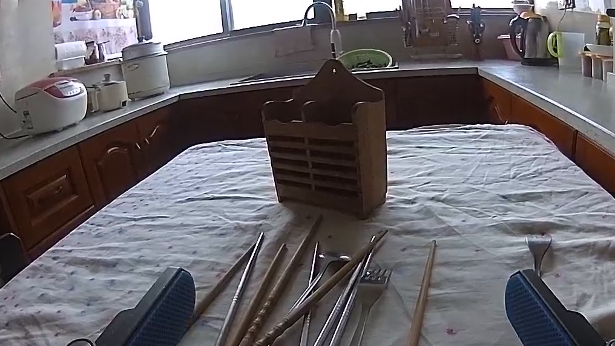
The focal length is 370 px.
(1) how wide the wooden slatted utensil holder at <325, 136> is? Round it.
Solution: about 0.16 meters
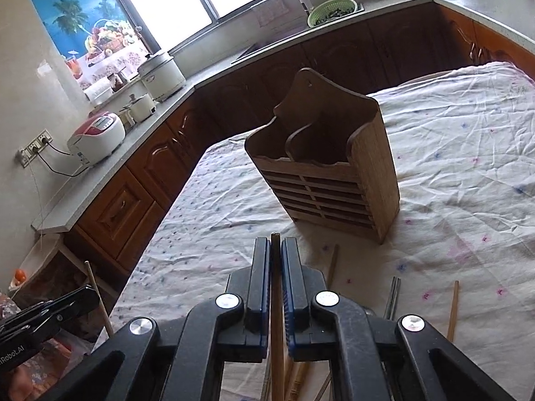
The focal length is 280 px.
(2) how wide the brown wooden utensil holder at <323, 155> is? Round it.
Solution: about 0.18 meters
